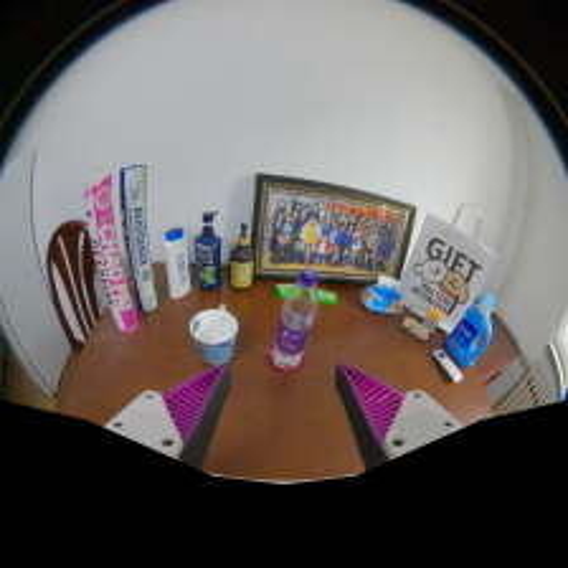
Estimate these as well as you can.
Prompt: How far back from pixel 280,396 is pixel 338,358 along the optical axis? In mm, please.
Response: 107 mm farther.

Prompt: What is the depth value of pixel 143,171? In mm, please.
Response: Somewhere near 359 mm.

Prompt: Please report the distance between the lens and pixel 313,386. In mm, please.
Response: Depth: 440 mm.

Prompt: How far would I have to move to get from pixel 155,275 to pixel 445,249 in a straight line? In mm, please.
Response: Straight line: 990 mm.

